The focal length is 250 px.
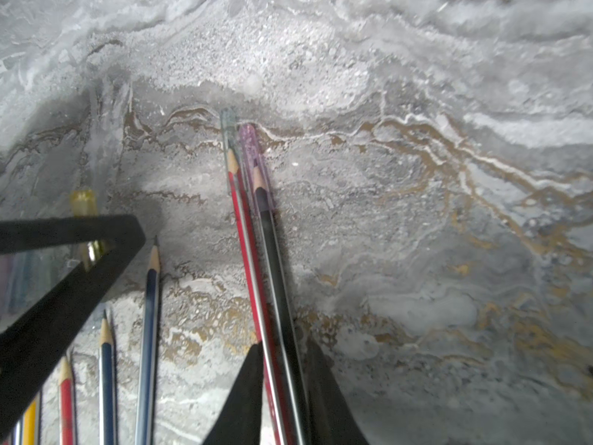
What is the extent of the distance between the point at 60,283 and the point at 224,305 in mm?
67

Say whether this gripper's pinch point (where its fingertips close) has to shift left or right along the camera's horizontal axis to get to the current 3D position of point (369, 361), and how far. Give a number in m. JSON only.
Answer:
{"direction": "right", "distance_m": 0.033}

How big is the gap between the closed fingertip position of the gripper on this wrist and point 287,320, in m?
0.021

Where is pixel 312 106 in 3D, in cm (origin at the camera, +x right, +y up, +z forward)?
(0.8, 5.6, 12.9)

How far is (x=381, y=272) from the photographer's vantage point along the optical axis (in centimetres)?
10.9

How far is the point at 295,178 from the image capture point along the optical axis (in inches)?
4.99

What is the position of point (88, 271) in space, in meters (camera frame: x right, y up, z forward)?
(-0.083, -0.018, 0.096)

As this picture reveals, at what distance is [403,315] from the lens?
10.4 centimetres

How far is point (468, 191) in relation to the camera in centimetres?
10.3

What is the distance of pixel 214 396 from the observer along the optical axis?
0.406 feet

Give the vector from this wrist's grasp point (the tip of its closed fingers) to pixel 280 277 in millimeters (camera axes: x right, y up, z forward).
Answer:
(-5, 24, 24)

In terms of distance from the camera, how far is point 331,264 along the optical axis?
4.55 inches

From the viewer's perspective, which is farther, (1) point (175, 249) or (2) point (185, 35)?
(2) point (185, 35)

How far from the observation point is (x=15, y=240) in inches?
3.30

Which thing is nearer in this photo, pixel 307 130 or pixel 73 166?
pixel 307 130

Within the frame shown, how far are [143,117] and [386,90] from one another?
15.6 cm

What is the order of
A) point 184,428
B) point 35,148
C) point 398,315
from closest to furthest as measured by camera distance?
1. point 398,315
2. point 184,428
3. point 35,148

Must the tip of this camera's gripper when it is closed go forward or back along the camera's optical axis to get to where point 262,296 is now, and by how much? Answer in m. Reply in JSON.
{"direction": "forward", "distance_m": 0.025}

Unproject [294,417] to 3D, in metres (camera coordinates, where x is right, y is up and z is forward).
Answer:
(-0.001, -0.079, 0.110)

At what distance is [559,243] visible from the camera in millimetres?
92

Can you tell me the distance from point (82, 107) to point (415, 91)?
23.8 centimetres

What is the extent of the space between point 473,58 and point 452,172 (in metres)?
0.048

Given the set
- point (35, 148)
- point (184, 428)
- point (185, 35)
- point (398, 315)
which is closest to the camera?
point (398, 315)

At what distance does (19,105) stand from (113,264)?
0.809ft

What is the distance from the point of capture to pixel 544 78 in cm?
10.1

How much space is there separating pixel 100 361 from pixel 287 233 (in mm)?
134

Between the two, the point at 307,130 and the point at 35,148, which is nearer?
the point at 307,130
